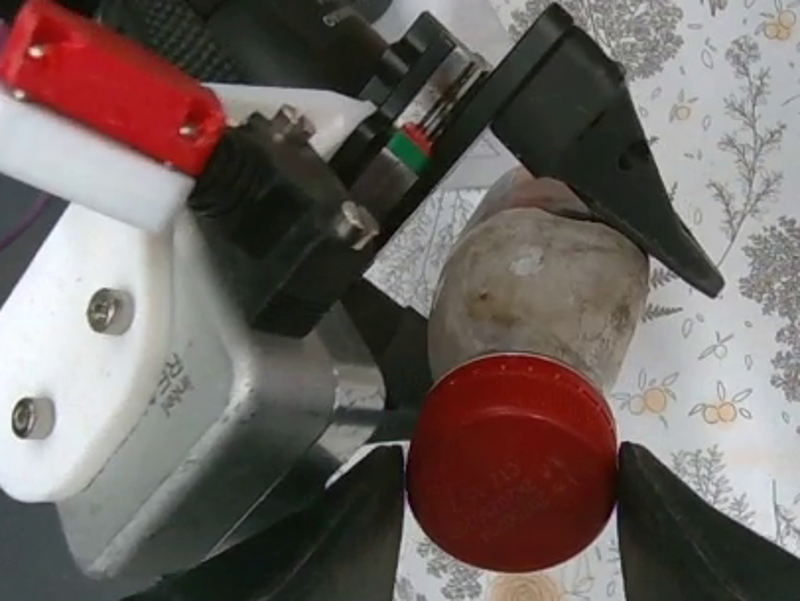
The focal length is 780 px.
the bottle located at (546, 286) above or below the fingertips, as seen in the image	Above.
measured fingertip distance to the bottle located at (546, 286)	5 centimeters.
